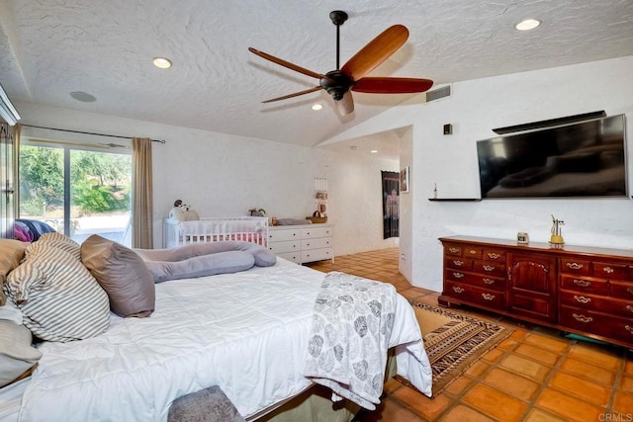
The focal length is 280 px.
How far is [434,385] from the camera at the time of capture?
1.84m

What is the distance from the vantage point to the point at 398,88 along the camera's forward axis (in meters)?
2.17

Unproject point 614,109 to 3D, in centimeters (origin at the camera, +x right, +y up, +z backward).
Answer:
(271, 93, -255)

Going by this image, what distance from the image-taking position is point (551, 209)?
2893 mm

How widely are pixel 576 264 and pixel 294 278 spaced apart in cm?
239

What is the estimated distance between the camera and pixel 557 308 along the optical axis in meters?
2.49

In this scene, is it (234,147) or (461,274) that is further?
(234,147)

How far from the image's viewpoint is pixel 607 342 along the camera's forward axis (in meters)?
2.23

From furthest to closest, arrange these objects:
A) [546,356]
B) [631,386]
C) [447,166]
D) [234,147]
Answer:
[234,147], [447,166], [546,356], [631,386]

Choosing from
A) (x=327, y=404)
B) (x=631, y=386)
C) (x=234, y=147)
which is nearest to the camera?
(x=327, y=404)

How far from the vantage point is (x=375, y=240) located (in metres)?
7.01

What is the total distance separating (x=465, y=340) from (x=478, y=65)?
8.98ft

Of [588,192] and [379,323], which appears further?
[588,192]

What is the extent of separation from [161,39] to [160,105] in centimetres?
141

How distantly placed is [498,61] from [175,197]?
438 centimetres

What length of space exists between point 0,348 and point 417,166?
4072mm

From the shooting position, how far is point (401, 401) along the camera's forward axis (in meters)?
1.72

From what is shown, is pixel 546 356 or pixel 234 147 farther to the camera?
pixel 234 147

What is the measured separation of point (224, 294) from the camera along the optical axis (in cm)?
164

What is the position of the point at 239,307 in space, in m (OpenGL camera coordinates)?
(-0.39, -0.49, -1.42)

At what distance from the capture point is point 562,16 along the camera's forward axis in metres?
2.04

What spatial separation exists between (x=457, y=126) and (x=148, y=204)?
13.8 ft

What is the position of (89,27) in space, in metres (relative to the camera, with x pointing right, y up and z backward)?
(-1.69, 1.37, -2.10)
